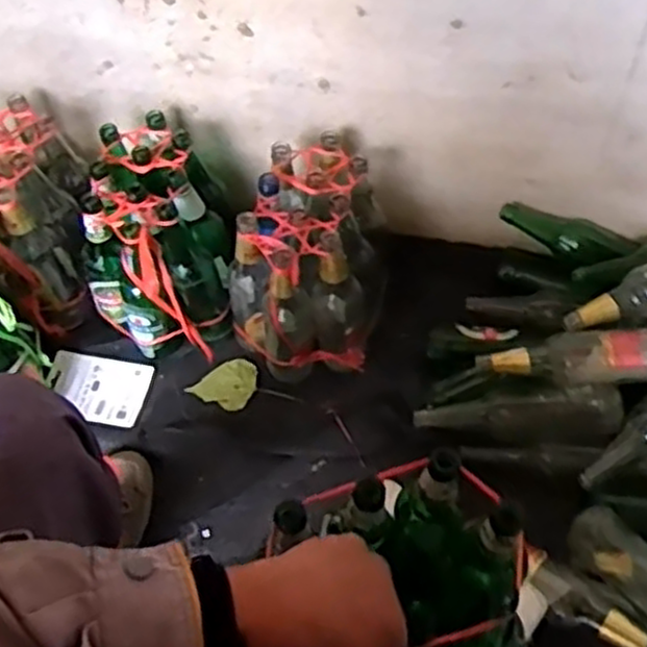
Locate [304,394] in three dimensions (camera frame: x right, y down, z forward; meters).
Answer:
(-0.027, 0.102, 1.152)

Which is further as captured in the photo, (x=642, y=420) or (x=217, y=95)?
(x=217, y=95)

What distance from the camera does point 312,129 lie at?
3.747ft

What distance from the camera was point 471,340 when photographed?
3.702ft

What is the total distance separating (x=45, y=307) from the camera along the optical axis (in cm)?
117.5

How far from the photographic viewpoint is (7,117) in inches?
44.74

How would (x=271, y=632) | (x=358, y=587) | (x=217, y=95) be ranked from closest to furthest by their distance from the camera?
(x=271, y=632) < (x=358, y=587) < (x=217, y=95)

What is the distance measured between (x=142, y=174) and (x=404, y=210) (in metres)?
0.403

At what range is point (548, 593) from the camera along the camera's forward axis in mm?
929

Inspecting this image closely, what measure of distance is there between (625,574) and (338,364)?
0.452 metres

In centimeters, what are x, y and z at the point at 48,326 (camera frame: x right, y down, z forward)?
(-41.1, 0.4, 118.0)

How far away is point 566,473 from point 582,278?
264 millimetres

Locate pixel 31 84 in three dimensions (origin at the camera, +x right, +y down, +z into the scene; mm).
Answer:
(-437, -357, 1167)

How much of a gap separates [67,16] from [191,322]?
1.496ft

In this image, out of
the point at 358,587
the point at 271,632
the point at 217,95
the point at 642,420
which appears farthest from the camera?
the point at 217,95

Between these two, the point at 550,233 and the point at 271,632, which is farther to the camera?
the point at 550,233

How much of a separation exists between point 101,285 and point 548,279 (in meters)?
0.654

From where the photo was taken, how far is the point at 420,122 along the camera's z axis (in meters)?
1.090

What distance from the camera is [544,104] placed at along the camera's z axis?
1023mm

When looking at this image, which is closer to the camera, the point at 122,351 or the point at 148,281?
the point at 148,281

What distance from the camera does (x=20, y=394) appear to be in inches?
22.17

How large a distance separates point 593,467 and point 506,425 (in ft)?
0.384

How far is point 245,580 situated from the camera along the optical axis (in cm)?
50.9
